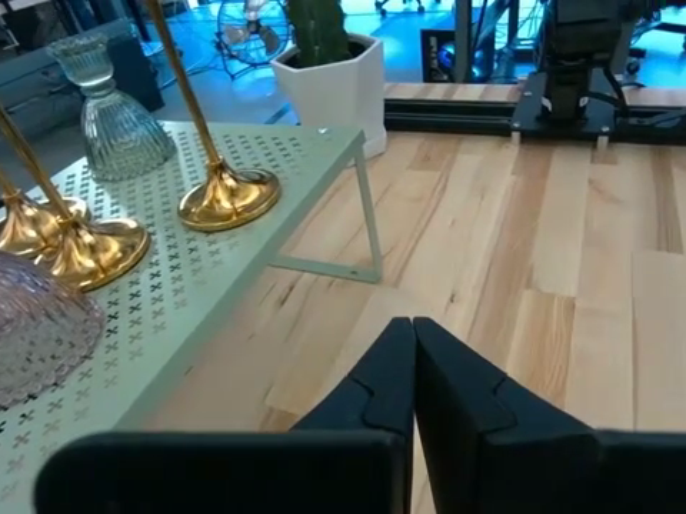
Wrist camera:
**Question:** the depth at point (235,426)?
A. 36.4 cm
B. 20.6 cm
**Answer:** A. 36.4 cm

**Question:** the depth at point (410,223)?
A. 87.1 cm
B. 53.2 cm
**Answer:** B. 53.2 cm

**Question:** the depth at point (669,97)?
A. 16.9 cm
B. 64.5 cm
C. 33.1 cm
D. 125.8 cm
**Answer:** B. 64.5 cm

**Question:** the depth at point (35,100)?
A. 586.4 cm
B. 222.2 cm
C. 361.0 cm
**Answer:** C. 361.0 cm

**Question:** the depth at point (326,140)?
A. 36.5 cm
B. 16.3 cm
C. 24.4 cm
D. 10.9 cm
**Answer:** A. 36.5 cm

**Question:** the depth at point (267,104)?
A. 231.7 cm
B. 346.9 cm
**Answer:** B. 346.9 cm

